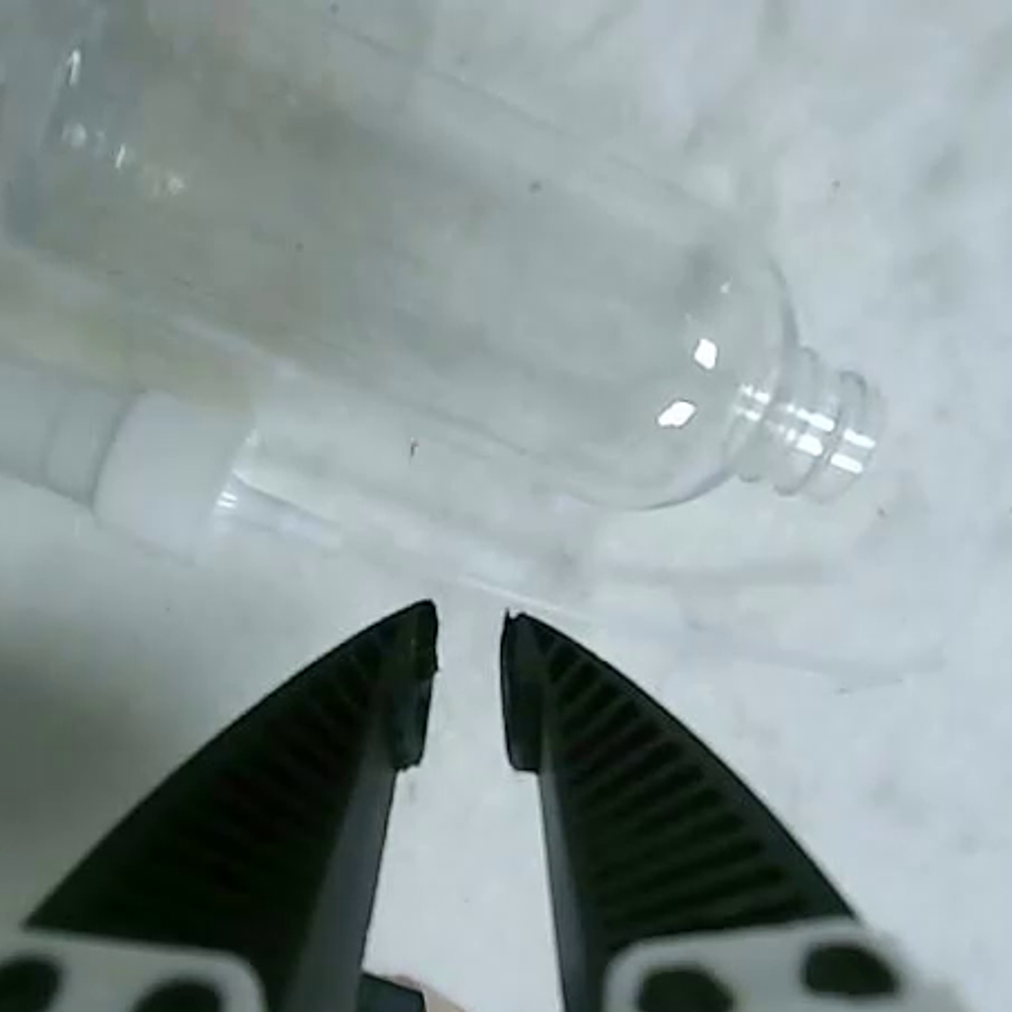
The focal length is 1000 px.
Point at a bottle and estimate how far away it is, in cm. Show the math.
Location: (304, 195)
Edge pixels: (11, 63), (870, 457)
Apparent size = sqrt((870 - 11)**2 + (457 - 63)**2) = 945 px
Actual size ~ 14.8 cm
Depth = focal length * actual size / apparent size = 1000 * 14.8 / 945 = 15.7 cm
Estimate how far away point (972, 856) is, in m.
0.199
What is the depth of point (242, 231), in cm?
15.7
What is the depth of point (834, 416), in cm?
17.1
